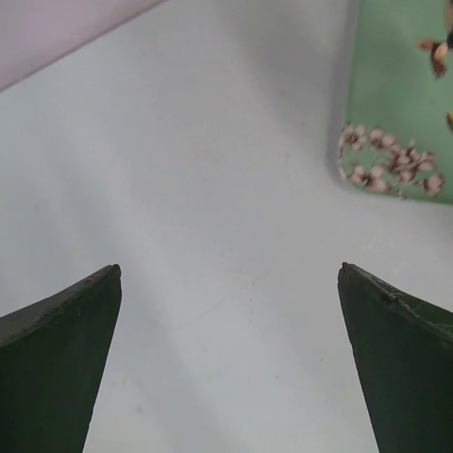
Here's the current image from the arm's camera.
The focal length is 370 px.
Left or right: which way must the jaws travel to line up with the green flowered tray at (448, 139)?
right
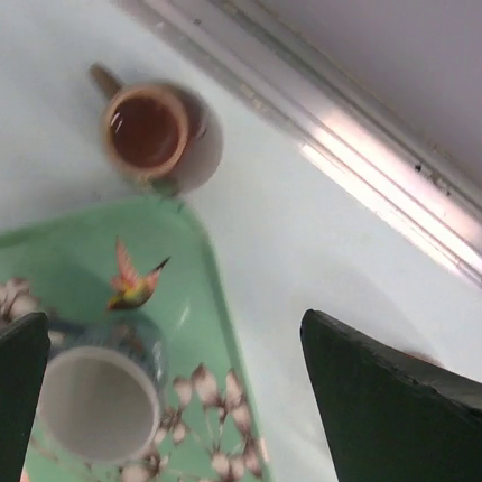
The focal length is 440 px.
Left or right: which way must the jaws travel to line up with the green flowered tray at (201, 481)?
right
